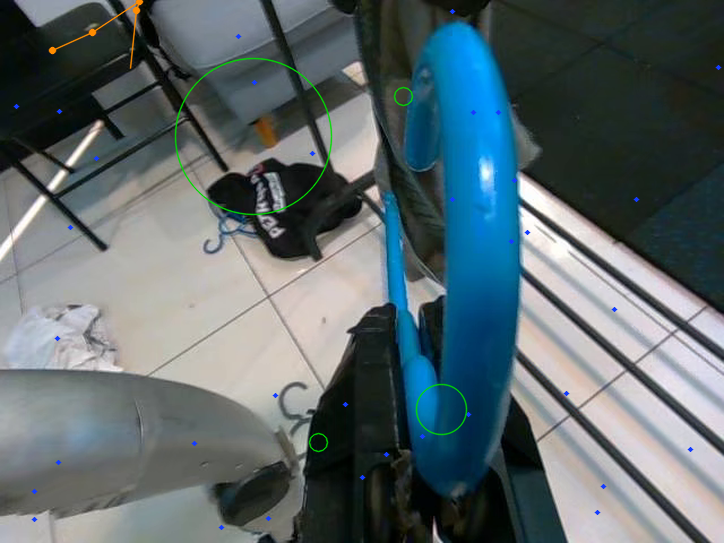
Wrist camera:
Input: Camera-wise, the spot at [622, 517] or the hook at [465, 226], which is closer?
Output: The hook at [465, 226]
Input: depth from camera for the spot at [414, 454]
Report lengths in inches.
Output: About 2.4 inches
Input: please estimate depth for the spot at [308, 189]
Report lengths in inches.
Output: About 42.2 inches
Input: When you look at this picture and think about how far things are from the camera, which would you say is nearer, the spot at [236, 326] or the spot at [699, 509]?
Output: The spot at [699, 509]
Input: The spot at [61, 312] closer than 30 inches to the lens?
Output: No
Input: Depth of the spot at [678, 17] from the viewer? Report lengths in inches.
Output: About 44.2 inches
